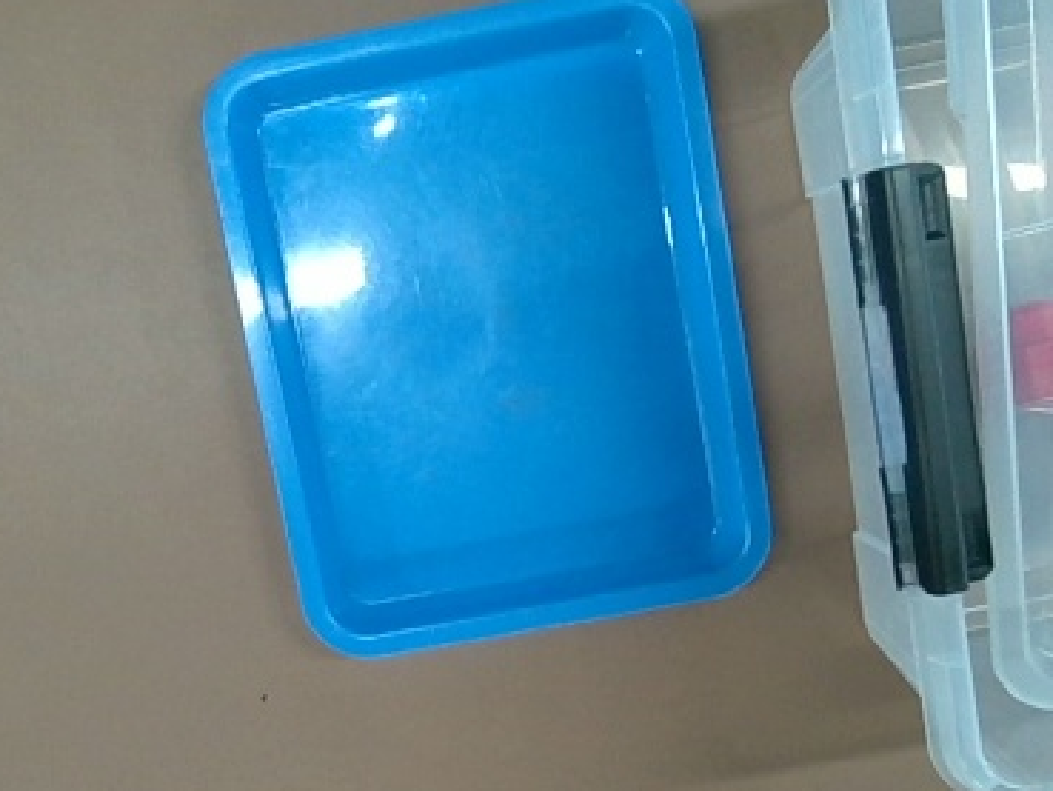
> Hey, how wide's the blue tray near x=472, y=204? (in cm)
26.3
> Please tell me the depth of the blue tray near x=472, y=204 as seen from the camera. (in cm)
61.4
